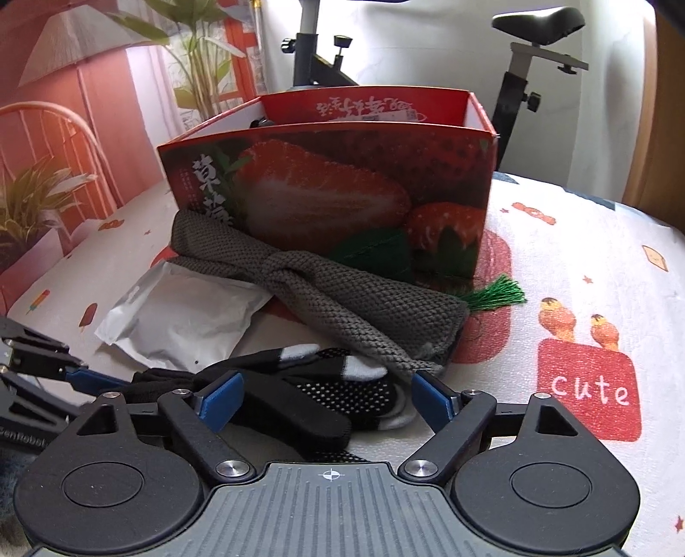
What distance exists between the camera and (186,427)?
7.0 centimetres

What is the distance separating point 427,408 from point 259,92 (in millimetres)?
937

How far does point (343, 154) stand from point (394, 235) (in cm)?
7.2

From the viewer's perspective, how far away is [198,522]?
4.1cm

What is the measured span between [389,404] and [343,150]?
0.594 ft

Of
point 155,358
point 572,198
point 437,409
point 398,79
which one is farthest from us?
point 398,79

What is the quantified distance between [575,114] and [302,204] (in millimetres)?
1107

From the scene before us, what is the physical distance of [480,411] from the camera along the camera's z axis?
7.8 centimetres

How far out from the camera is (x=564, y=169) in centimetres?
85.8

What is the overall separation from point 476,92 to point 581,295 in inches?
38.87

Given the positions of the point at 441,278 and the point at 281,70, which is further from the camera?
the point at 281,70

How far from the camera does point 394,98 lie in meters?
0.371

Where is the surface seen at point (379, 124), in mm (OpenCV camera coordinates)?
(36, -122, 200)

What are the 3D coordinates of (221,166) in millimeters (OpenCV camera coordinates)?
(-99, -122, 269)

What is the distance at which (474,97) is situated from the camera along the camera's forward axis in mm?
301

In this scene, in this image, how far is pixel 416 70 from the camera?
89.6 centimetres

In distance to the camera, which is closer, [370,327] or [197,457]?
[197,457]

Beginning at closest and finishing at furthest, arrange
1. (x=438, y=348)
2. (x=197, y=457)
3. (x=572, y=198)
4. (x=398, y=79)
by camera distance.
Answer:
(x=197, y=457) → (x=438, y=348) → (x=572, y=198) → (x=398, y=79)

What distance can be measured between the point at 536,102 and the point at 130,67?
0.944 metres

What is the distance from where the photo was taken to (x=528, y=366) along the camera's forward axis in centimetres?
19.5

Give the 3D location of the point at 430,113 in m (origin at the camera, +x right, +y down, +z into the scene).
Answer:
(0.138, -0.251, 0.368)

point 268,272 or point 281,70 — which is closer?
point 268,272

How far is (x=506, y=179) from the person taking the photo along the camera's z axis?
0.422 metres
